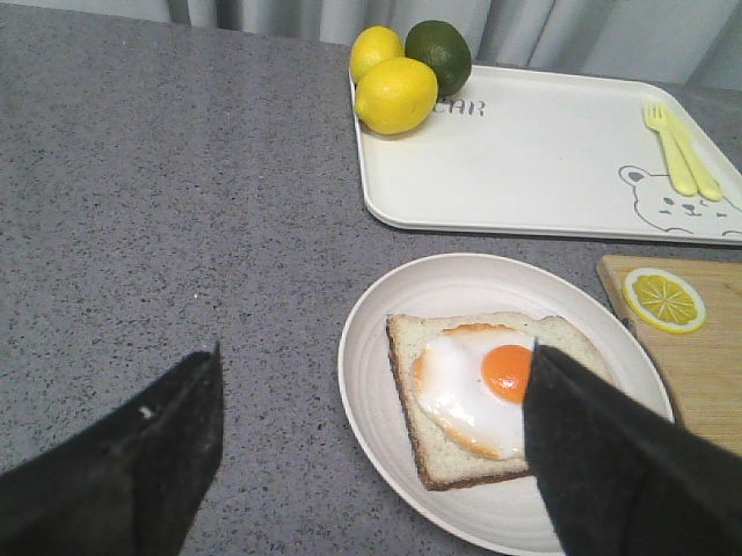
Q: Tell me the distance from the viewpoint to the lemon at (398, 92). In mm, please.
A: 496 millimetres
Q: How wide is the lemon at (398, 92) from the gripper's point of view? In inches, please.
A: 2.9 inches
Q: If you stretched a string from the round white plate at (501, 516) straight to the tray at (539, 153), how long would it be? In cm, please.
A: 36.0 centimetres
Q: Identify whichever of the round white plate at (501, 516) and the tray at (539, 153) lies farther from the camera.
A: the tray
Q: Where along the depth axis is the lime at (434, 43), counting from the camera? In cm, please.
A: 55.0 centimetres
